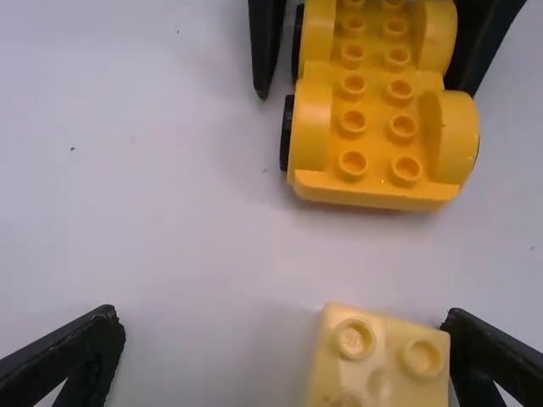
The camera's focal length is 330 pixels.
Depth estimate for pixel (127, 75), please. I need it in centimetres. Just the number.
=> 14.5
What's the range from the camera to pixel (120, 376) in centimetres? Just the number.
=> 9.6
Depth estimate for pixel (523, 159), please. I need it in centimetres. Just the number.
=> 13.1
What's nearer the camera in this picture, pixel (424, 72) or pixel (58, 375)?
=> pixel (58, 375)
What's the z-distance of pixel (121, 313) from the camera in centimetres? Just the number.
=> 10.3
